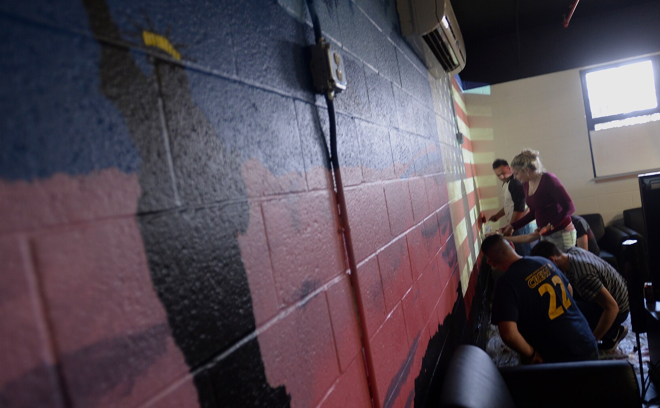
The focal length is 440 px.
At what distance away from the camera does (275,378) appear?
0.79m

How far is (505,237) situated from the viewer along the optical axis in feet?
12.9

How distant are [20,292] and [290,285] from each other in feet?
1.68

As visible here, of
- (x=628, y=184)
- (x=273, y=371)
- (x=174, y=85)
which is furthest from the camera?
(x=628, y=184)

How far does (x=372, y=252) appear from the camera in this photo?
135cm

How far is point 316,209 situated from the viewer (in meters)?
1.05

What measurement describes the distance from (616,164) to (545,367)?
4171 millimetres

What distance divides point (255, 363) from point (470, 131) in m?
5.21

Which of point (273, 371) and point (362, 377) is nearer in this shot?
point (273, 371)

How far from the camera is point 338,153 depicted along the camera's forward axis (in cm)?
120

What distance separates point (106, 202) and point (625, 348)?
11.6 ft

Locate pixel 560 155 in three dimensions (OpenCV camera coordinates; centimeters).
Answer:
(280, -59, 522)

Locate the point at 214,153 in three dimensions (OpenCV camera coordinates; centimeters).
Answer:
(-19, -8, 73)

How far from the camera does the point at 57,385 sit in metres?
0.46

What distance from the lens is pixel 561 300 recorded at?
2277 mm

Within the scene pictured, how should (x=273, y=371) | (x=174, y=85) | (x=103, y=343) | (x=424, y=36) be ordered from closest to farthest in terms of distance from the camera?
(x=103, y=343) → (x=174, y=85) → (x=273, y=371) → (x=424, y=36)

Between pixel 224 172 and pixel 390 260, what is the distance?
90 centimetres

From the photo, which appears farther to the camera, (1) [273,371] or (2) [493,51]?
(2) [493,51]

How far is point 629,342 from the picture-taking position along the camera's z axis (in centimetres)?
307

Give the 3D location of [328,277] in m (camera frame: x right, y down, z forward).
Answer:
(0.00, 0.18, 1.06)

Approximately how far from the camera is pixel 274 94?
0.94 metres

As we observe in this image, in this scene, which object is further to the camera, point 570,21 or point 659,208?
point 570,21

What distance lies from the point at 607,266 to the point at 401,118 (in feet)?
6.20
